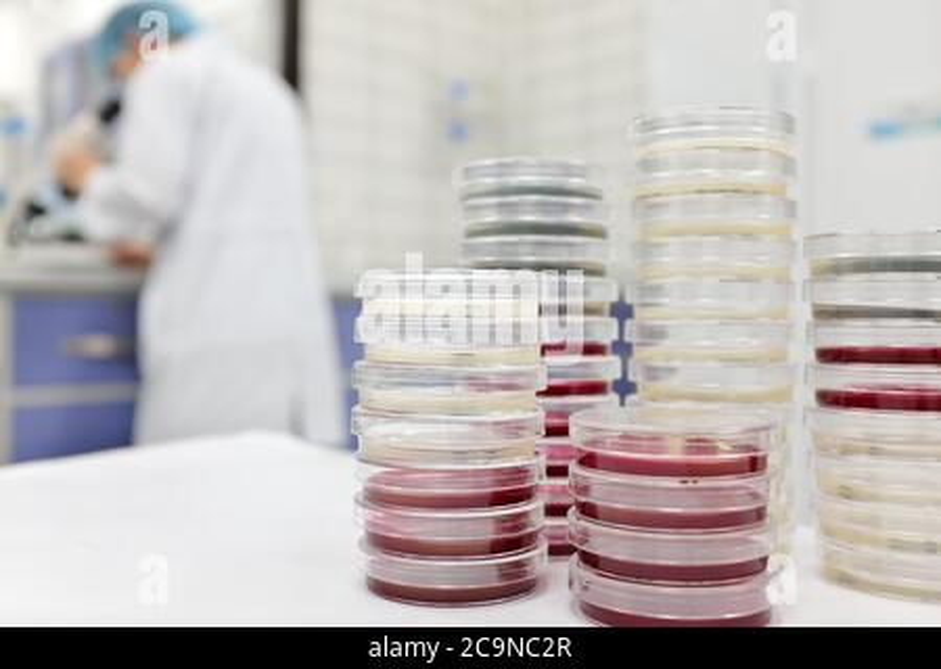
breadth of the stack of petri dish @ (716, 266) ... 8.6 centimetres
the petri dish lid @ (678, 427) / the stack of petri dish @ (716, 266) larger ... the stack of petri dish
real length of the transparent plastic dish @ (670, 601) ... 9.2 centimetres
estimated depth of the stack of petri dish @ (716, 266) ... 79.2 centimetres
Distance (the red agar petri dish @ (452, 488), the transparent plastic dish @ (670, 601)) ... 11.9 centimetres
the red agar petri dish @ (452, 488) tip-to-tip length ... 8.6 centimetres
estimated depth of the transparent plastic dish @ (670, 601) ... 68.2 centimetres
